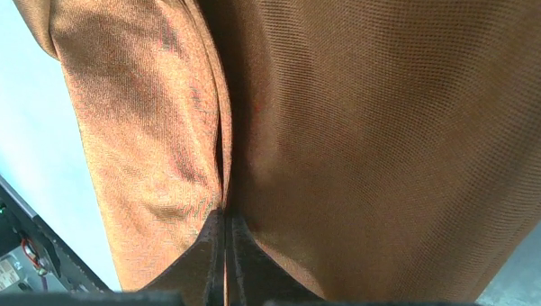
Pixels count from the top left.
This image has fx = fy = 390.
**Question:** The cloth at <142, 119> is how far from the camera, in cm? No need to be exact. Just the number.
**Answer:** 14

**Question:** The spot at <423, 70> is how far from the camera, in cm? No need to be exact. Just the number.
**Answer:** 8

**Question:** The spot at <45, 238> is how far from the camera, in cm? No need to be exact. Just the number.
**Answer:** 42

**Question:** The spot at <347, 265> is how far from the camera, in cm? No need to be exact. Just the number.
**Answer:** 12

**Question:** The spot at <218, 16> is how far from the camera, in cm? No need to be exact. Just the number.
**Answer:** 11

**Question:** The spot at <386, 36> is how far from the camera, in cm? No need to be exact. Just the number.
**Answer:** 8

